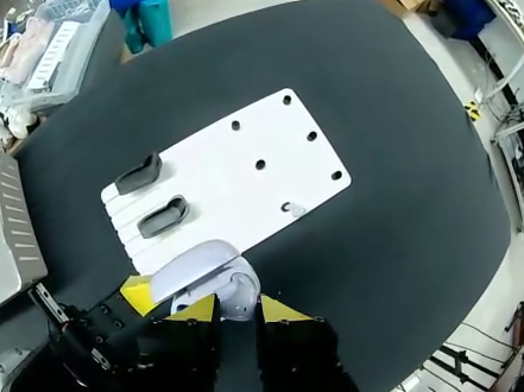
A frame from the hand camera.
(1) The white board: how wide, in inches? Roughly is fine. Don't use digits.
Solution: Six inches
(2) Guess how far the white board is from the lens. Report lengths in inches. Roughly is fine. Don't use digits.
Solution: Twelve inches
